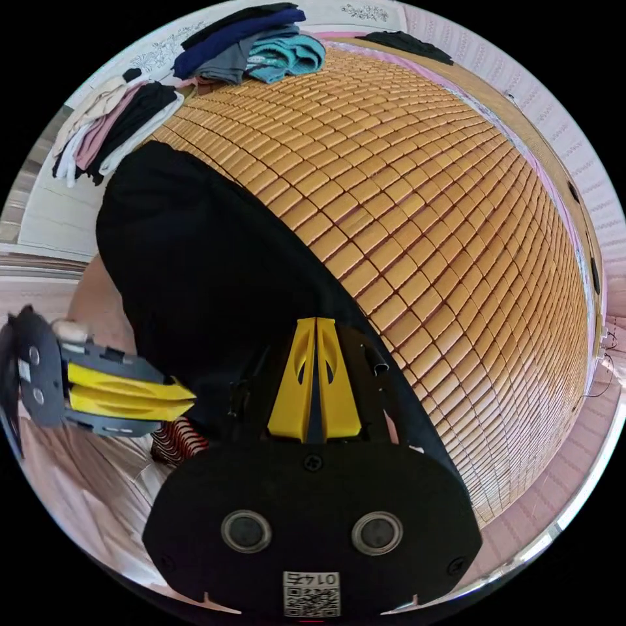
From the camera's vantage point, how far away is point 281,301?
0.197 metres

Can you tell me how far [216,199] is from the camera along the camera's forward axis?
7.63 inches

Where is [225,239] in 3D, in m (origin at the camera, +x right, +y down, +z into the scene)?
(-0.109, -0.098, 0.196)

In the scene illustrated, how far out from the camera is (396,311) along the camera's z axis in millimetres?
200

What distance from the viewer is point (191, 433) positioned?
1.080ft

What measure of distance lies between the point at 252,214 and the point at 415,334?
0.247m

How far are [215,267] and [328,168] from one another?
20.0 centimetres

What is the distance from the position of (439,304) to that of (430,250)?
7.0 centimetres

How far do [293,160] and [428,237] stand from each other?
21.6cm

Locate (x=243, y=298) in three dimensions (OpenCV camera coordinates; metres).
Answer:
(-0.080, -0.024, 0.198)

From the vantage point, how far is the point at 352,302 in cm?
19.7

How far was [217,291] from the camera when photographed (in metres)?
0.198

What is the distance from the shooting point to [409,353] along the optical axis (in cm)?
20.0

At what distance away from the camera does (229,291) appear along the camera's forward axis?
0.198 meters

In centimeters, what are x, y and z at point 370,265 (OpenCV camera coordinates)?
(6.5, -6.4, 20.1)

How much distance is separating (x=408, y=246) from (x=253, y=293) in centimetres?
19.6

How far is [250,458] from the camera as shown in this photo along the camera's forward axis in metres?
0.044
